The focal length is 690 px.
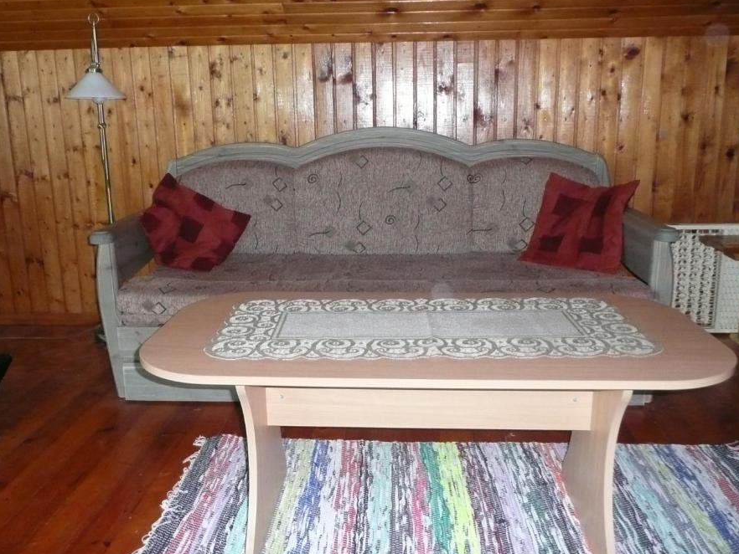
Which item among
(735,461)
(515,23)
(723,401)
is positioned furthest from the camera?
(515,23)

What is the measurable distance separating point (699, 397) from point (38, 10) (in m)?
3.13

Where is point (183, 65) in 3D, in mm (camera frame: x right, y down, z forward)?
(-891, -1011, 3282)

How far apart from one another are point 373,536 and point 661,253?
142cm

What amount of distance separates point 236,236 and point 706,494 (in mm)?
1980

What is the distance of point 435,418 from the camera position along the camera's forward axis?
181 centimetres

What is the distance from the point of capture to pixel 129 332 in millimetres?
2490

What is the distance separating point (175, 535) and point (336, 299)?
2.49 feet

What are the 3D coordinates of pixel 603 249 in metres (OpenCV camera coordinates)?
(0.89, -0.10, 2.68)

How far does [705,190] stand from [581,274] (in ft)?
3.72

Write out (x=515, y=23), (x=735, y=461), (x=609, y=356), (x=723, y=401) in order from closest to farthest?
(x=609, y=356) < (x=735, y=461) < (x=723, y=401) < (x=515, y=23)

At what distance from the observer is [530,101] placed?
3.27 m

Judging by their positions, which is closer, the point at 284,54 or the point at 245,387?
the point at 245,387

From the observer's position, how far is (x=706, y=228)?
316cm

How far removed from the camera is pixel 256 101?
3.31 m

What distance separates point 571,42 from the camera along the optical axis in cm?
319

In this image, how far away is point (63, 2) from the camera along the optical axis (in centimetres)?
292

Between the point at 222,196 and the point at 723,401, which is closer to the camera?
the point at 723,401

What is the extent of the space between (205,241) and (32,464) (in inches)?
43.5

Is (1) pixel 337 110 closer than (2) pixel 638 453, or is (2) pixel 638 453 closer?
(2) pixel 638 453

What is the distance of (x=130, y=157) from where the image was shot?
341 centimetres

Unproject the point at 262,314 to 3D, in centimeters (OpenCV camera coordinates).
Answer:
(-29, 10, 185)

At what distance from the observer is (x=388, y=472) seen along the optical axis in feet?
6.79
